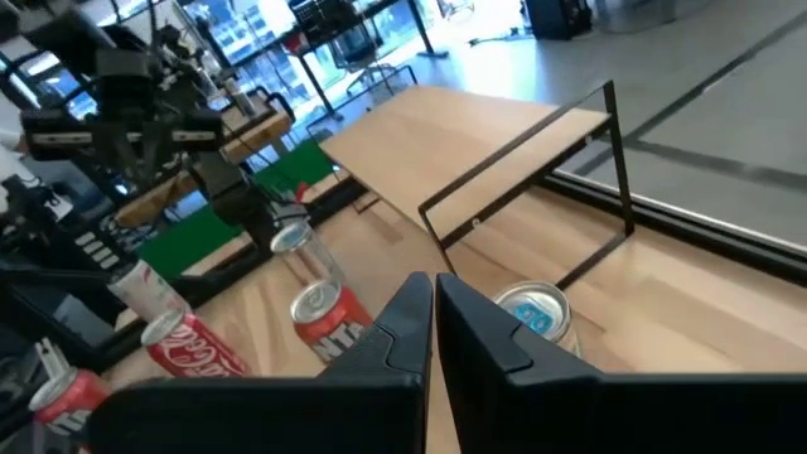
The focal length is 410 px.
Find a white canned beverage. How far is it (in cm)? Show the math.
Position in the image: (139, 285)
Edge pixels: (134, 311), (164, 280)
Span in the image = sqrt((164 - 134)**2 + (311 - 280)**2) = 43 px
Physical span ~ 5.0 cm
Distance = focal length * physical span / span in the image = 410 * 5.0 / 43 = 47.7 cm
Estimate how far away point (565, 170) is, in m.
0.519
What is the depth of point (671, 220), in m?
0.400
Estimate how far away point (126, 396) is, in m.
0.034
